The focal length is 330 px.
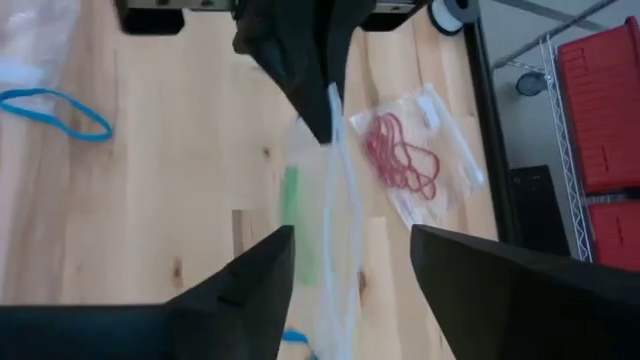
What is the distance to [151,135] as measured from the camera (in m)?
0.30

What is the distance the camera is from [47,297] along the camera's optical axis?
0.819 feet

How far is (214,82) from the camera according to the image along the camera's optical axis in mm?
332

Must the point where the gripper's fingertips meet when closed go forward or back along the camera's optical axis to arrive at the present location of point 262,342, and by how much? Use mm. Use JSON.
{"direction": "back", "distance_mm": 41}

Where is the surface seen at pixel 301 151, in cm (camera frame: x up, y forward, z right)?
(3.4, 35.7, -2.3)

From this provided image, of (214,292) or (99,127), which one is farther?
(99,127)

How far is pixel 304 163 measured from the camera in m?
0.35

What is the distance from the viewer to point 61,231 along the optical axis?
260mm

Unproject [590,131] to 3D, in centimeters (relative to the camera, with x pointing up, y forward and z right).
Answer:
(17.2, 108.5, 90.8)

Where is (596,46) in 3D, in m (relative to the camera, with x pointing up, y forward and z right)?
(0.465, 1.099, 0.939)

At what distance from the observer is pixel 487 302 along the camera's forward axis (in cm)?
6.6

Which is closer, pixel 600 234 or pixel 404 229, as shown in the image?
pixel 404 229

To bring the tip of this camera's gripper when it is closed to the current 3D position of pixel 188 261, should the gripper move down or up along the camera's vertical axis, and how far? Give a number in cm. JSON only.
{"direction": "down", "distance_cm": 5.3}

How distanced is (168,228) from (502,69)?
1.85m

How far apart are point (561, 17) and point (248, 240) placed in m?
2.54

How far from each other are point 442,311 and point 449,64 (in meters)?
0.47

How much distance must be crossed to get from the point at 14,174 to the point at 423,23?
19.67 inches

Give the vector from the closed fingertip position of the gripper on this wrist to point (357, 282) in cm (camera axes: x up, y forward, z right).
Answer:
(-9.0, 24.3, 2.8)

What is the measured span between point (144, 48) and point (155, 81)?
0.04 m

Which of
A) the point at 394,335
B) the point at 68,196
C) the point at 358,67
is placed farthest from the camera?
the point at 358,67

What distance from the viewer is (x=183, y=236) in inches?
11.62

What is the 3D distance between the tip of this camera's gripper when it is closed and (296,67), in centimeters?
10.5

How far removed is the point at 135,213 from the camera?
0.930 feet

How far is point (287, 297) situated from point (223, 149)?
0.842ft

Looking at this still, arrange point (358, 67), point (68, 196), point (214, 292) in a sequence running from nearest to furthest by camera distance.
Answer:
point (214, 292)
point (68, 196)
point (358, 67)

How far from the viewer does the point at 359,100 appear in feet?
1.31

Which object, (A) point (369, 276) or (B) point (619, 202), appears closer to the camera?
(A) point (369, 276)
